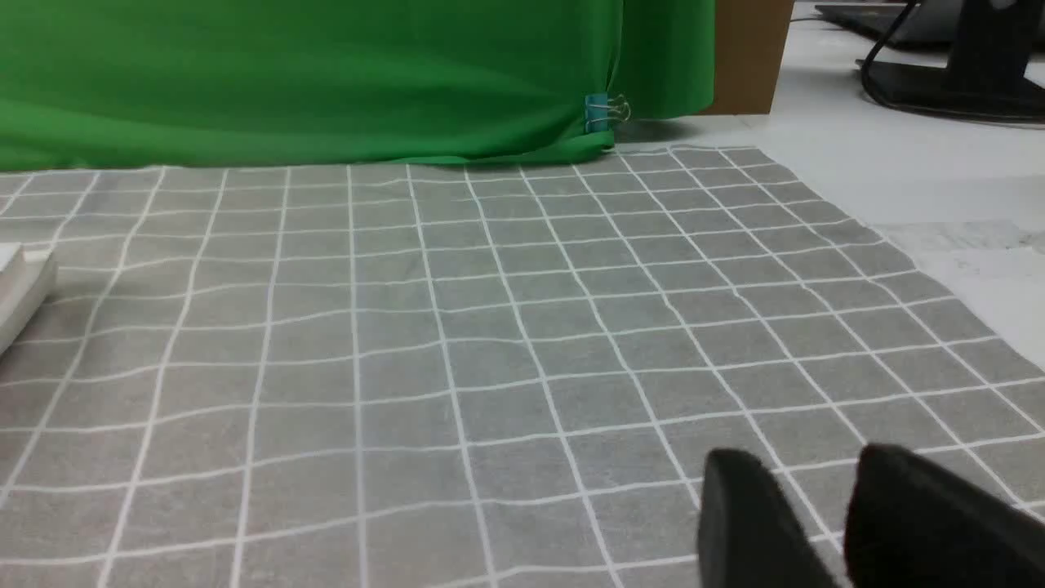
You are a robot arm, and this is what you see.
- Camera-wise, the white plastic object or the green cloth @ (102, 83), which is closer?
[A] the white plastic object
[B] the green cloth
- A
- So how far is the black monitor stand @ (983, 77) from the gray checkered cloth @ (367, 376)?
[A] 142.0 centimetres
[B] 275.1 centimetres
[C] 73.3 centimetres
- C
